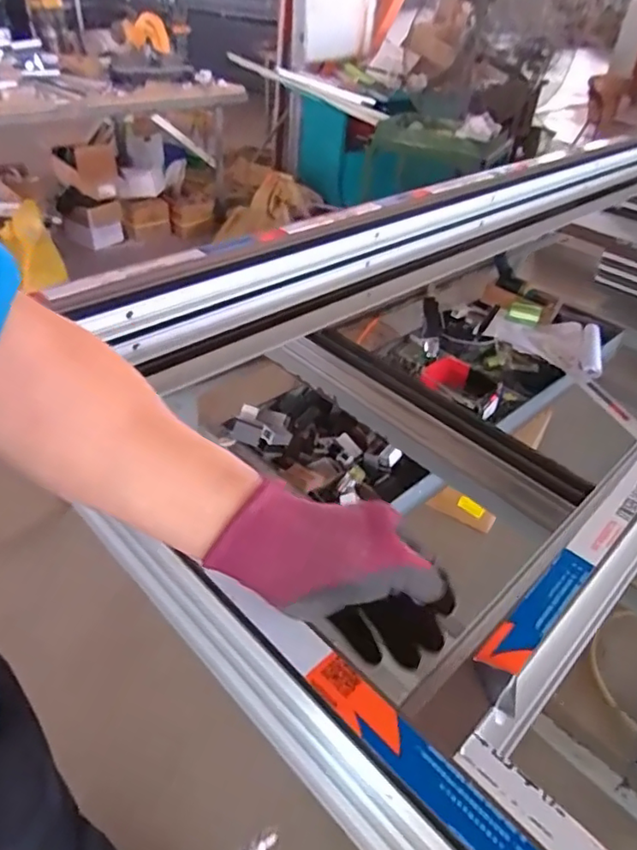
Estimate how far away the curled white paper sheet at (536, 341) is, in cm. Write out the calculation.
Endpoints: (482, 334), (601, 351)
Physical span ≈ 33.7 cm
Span in pixels = √((601 - 482)² + (351 - 334)²) = 120 px
Focal length ≈ 570 px
Distance = focal length × physical span / span in pixels = 570 × 33.7 / 120 = 160.1 cm
